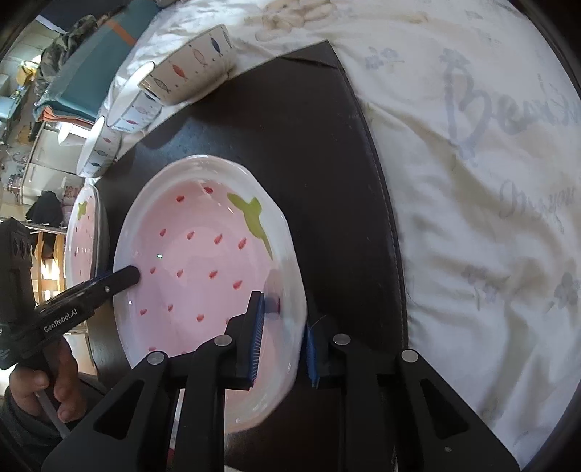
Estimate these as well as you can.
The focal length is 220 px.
**Quick one: depth of point (442, 121)?**
3.6 inches

**Quick one: depth of point (247, 90)?**
6.7 inches

**Quick one: depth of point (242, 348)?**
3.1 inches

**Quick one: depth of point (411, 280)?**
4.1 inches

**Quick one: depth of point (472, 243)?**
3.4 inches

**Quick one: depth of point (442, 202)?**
3.8 inches

**What distance separates point (467, 289) from the camera?**
3.4 inches

**What is the true 3D distance from point (411, 280) to point (467, 289)?**
1.4 inches

